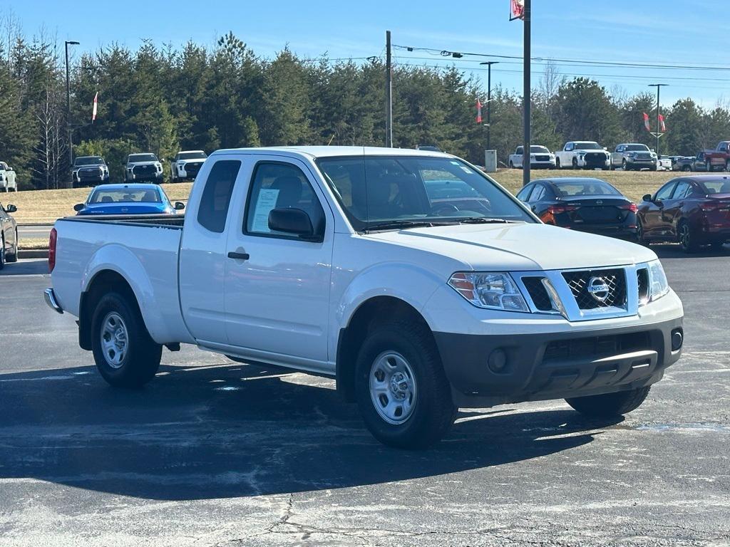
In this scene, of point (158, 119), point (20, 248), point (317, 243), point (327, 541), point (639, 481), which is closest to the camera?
point (327, 541)

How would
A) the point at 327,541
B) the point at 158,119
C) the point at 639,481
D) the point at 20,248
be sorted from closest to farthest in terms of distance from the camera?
1. the point at 327,541
2. the point at 639,481
3. the point at 20,248
4. the point at 158,119

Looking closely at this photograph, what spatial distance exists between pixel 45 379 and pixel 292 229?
3.50 metres

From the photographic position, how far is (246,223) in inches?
314

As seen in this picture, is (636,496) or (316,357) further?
(316,357)

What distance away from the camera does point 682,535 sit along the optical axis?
5.07 metres

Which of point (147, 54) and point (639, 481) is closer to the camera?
point (639, 481)

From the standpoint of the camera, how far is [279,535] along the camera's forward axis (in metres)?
5.17

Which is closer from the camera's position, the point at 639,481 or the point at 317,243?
the point at 639,481

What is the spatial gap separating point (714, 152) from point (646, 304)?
63018mm

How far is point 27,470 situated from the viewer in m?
6.45

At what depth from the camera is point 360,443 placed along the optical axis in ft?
23.1

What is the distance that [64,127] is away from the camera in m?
76.6

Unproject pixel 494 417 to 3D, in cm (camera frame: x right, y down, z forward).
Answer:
(92, 103, 780)

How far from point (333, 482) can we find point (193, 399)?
2909 mm

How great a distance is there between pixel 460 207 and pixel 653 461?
2.33 meters

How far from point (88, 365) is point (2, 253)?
36.5 ft

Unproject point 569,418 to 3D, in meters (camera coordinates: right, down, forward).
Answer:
(1.45, 1.02, 7.75)

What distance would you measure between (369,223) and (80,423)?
2.53 metres

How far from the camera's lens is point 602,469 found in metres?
6.31

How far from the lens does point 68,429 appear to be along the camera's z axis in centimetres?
760

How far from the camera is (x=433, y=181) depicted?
8016 mm

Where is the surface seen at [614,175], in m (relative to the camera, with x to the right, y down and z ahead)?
(12.98, -5.09, 57.03)
